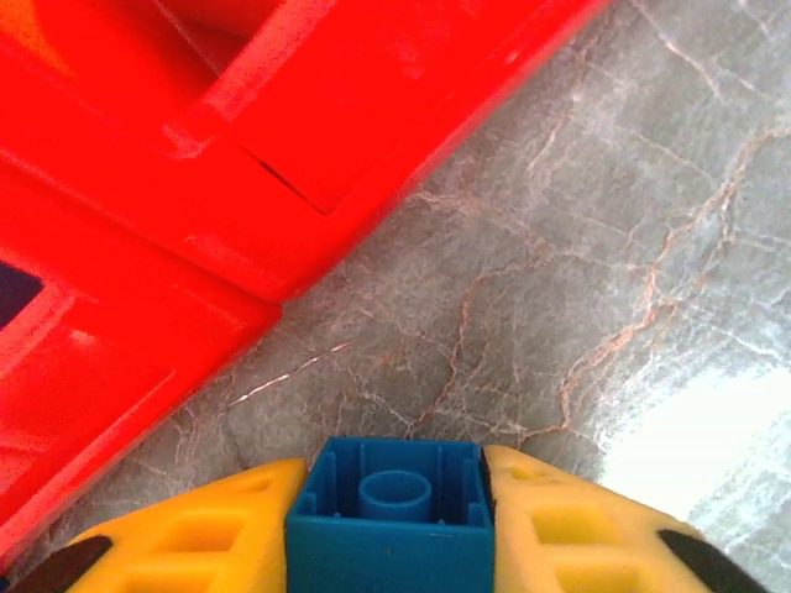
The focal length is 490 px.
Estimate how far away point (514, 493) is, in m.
0.072
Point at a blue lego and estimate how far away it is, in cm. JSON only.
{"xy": [363, 528], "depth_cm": 6.8}
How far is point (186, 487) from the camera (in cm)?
11.6
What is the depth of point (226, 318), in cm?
6.8
